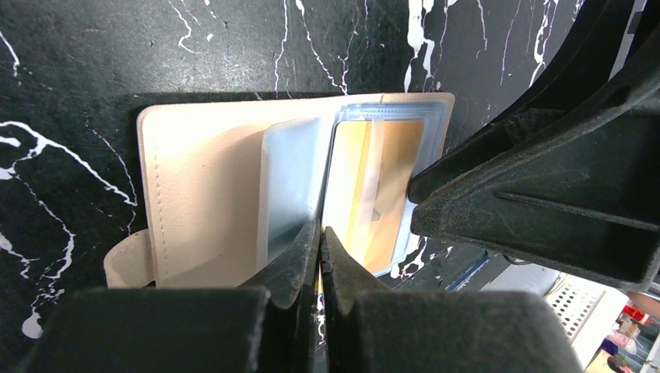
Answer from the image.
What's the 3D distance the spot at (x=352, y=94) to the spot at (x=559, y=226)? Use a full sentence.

Measured in 3D, the distance from the spot at (x=352, y=94) to the spot at (x=559, y=226) is 96 millimetres.

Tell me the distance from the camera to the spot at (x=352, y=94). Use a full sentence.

The spot at (x=352, y=94) has a depth from the camera of 142 millimetres.

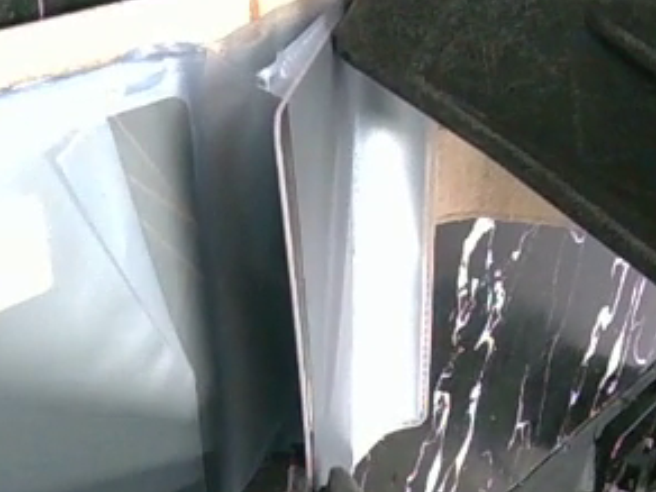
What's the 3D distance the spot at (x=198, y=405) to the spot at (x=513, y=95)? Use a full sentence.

Measured in 3D, the distance from the spot at (x=198, y=405) to the spot at (x=513, y=95) is 65 millimetres.

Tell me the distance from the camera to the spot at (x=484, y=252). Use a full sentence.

The spot at (x=484, y=252) has a depth from the camera of 250 millimetres.

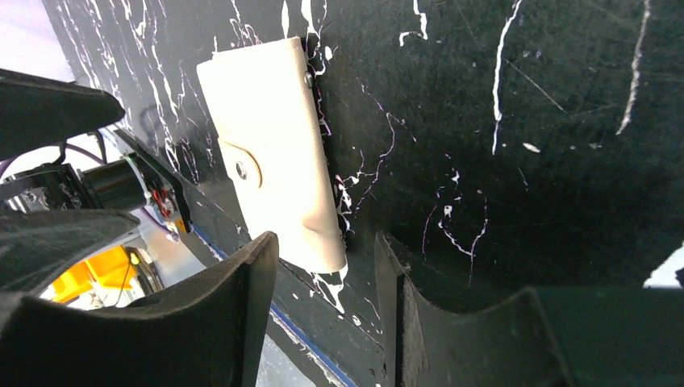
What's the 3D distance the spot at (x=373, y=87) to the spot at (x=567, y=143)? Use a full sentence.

Measured in 3D, the distance from the spot at (x=373, y=87) to the spot at (x=567, y=143) is 63 millimetres.

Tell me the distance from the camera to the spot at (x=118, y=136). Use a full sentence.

The spot at (x=118, y=136) has a depth from the camera of 456 millimetres.

